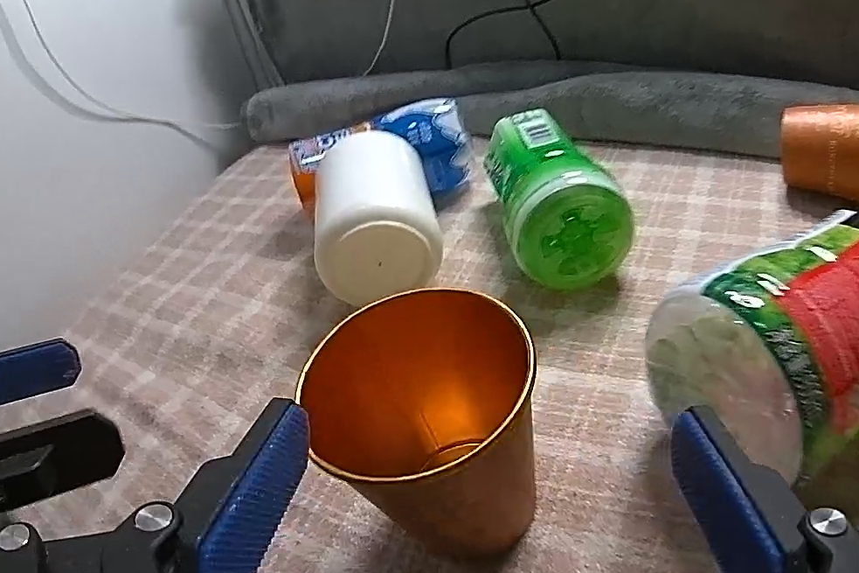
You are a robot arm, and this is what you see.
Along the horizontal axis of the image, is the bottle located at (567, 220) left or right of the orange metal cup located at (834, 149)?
Left
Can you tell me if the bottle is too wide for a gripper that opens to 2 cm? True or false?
True
